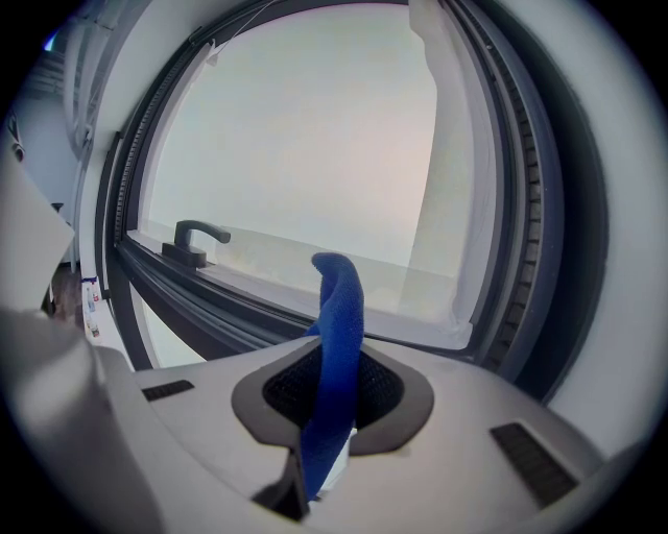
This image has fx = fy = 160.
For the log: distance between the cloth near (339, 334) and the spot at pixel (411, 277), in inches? 4.0 in
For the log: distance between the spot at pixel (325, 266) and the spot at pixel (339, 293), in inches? 1.0 in
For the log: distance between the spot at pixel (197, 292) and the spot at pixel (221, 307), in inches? 1.7 in
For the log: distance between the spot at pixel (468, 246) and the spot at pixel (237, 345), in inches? 8.9 in
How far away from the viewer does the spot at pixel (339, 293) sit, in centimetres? 9.5 cm
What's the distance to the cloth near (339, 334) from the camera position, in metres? 0.083 m
